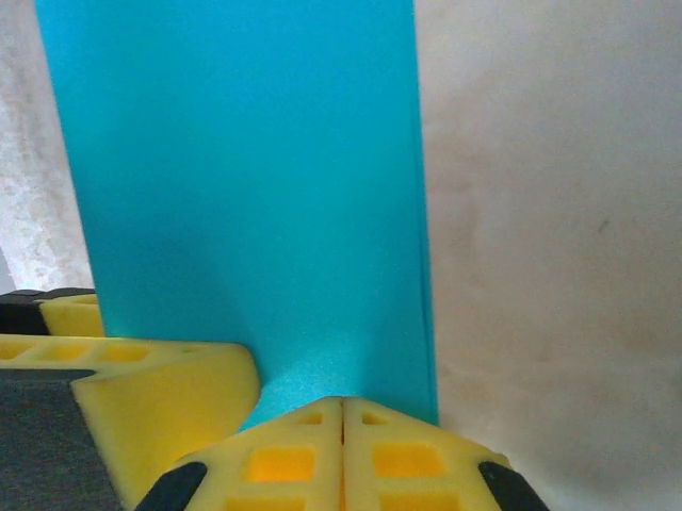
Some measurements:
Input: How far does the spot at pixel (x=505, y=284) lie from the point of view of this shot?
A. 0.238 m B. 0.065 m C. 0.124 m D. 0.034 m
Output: B
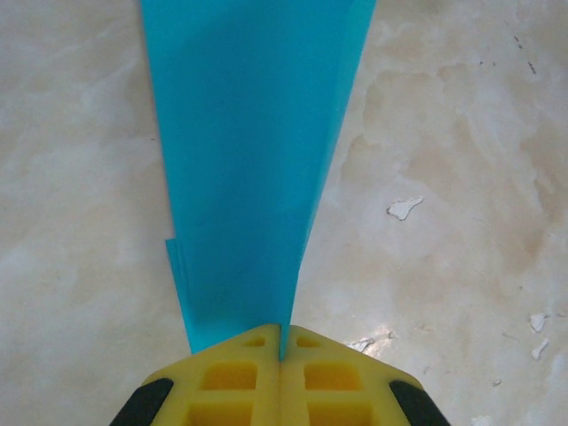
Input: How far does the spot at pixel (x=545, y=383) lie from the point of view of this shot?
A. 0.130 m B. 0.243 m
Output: A
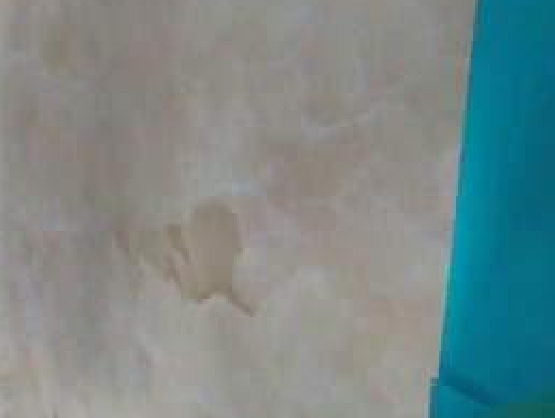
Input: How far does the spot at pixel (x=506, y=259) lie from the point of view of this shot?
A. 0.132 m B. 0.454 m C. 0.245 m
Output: A
